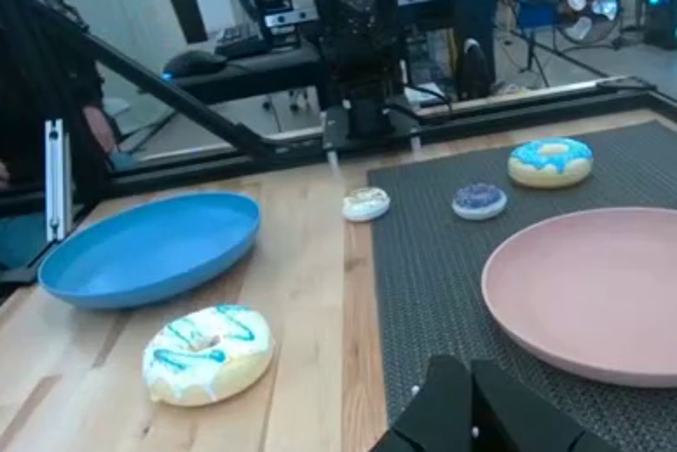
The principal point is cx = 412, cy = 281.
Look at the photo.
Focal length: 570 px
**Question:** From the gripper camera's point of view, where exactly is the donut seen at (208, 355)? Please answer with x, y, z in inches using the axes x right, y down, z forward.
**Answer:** (-5.0, 1.8, 13.7)

